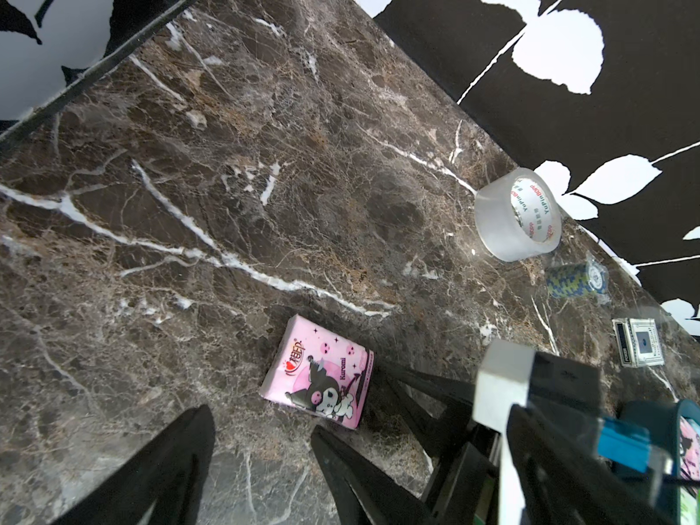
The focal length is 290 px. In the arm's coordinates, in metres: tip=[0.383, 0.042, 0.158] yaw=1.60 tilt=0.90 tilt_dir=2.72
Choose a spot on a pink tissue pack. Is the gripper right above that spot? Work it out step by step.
Pink tissue pack: pixel (319, 374)
Going straight down, the gripper lands at: (283, 389)
Error right in the picture ~ 0.023 m
Error up in the picture ~ 0.007 m
Picture right, in the arm's axes = (cos(yaw), sin(yaw)) = (cos(1.60), sin(1.60)) = (-0.029, 1.000)
Picture up, in the arm's axes = (-sin(yaw), cos(yaw)) = (-1.000, -0.029)
Move = error right * picture right + error up * picture up = 0.023 * (-0.029, 1.000) + 0.007 * (-1.000, -0.029) = (-0.008, 0.023) m
New position = tip + move = (0.383, 0.042) + (-0.008, 0.023) = (0.375, 0.065) m
Distance to move = sqrt((-0.008)**2 + 0.023**2) = 0.024 m
Lined up (within 0.02 m)? 0.024 >= 0.02, so no
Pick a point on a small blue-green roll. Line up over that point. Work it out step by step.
Small blue-green roll: pixel (572, 279)
Going straight down, the gripper lands at: (283, 389)
Error right in the picture ~ 0.344 m
Error up in the picture ~ 0.101 m
Picture right, in the arm's axes = (cos(yaw), sin(yaw)) = (cos(1.60), sin(1.60)) = (-0.029, 1.000)
Picture up, in the arm's axes = (-sin(yaw), cos(yaw)) = (-1.000, -0.029)
Move = error right * picture right + error up * picture up = 0.344 * (-0.029, 1.000) + 0.101 * (-1.000, -0.029) = (-0.111, 0.341) m
New position = tip + move = (0.383, 0.042) + (-0.111, 0.341) = (0.272, 0.383) m
Distance to move = sqrt((-0.111)**2 + 0.341**2) = 0.359 m
Lined up before moving (within 0.02 m)? 0.359 >= 0.02, so no
